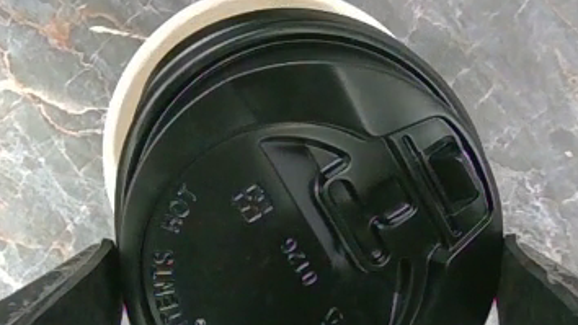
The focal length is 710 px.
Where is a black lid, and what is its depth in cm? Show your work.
Position in the image: (312, 216)
Edge pixels: (123, 249), (497, 199)
Size in pixels = √((497 − 123)² + (249 − 199)²) = 377 px
Real size ≈ 7.5 cm
Depth = focal length × real size ÷ size in pixels = 710 × 7.5 ÷ 377 = 14.1 cm
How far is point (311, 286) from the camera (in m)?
0.14
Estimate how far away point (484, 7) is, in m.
0.32
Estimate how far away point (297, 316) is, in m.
0.14
